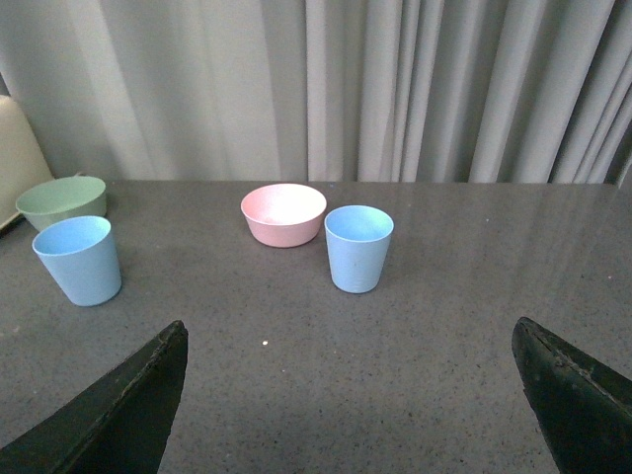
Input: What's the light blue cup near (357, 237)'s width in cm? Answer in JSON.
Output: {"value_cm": 6.5}
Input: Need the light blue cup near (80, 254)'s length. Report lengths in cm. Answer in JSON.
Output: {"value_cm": 10.4}
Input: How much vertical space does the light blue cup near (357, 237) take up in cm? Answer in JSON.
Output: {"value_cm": 8.1}
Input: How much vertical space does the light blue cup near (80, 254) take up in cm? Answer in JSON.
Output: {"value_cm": 8.1}
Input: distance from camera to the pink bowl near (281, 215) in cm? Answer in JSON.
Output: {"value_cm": 61.9}
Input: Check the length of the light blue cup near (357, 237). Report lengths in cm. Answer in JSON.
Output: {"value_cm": 10.5}
